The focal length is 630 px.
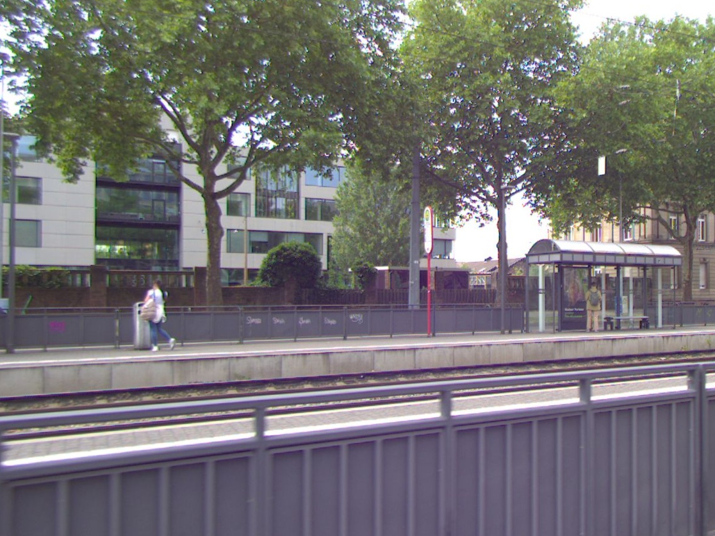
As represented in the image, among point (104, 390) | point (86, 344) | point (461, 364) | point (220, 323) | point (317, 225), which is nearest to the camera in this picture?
point (104, 390)

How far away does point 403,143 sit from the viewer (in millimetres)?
25643

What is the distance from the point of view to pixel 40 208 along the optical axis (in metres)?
63.6

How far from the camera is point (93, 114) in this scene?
23.7 m

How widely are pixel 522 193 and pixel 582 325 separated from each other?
51.9ft

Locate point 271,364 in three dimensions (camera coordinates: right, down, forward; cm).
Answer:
(-165, 185, 1298)

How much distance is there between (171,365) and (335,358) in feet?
10.4

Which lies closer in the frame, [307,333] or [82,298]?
[307,333]

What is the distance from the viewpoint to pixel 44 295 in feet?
106

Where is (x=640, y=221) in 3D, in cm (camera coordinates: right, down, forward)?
(2259, -365, 4773)

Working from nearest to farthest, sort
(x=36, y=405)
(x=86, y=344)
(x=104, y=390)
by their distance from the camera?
(x=36, y=405), (x=104, y=390), (x=86, y=344)

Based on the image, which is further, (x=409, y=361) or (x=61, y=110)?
(x=61, y=110)

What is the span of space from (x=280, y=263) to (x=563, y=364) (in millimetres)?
23775

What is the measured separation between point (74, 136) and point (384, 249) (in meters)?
25.6

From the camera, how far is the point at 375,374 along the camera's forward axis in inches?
507

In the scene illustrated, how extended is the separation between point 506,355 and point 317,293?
2251cm

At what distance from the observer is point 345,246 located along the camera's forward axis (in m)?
51.5

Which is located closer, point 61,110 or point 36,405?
point 36,405

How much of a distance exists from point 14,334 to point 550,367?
11.8 meters

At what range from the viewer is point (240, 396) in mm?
10421

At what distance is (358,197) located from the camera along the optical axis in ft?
171

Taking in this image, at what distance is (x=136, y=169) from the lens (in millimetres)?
33420

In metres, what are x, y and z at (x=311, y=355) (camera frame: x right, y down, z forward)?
(-0.91, 1.74, 13.32)
